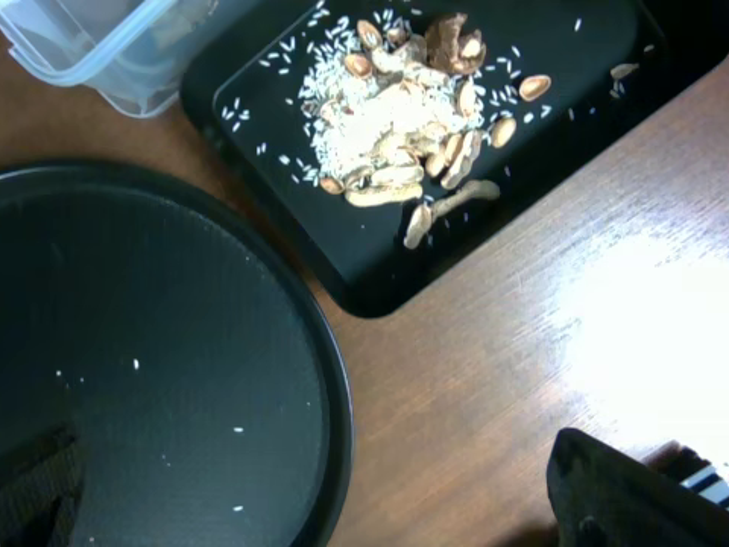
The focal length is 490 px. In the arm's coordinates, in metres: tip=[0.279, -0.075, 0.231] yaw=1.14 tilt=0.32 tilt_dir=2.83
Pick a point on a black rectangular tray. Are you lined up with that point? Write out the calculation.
Black rectangular tray: at (670, 35)
Spot straight below the gripper: (328, 291)
Gap right in the image ≈ 0.205 m
Gap up in the image ≈ 0.157 m
Image right, in the arm's axes = (cos(yaw), sin(yaw)) = (cos(1.14), sin(1.14)) = (0.418, 0.909)
Image up, in the arm's axes = (-sin(yaw), cos(yaw)) = (-0.909, 0.418)
Move = gap right · image right + gap up · image up = 0.205 · (0.418, 0.909) + 0.157 · (-0.909, 0.418) = (-0.057, 0.252) m
Goal = tip + move = (0.279, -0.075) + (-0.057, 0.252) = (0.222, 0.177) m
Length of the move = √((-0.057)² + 0.252²) = 0.258 m
Lined up (within 0.02 m)? 0.258 ≥ 0.02, so no
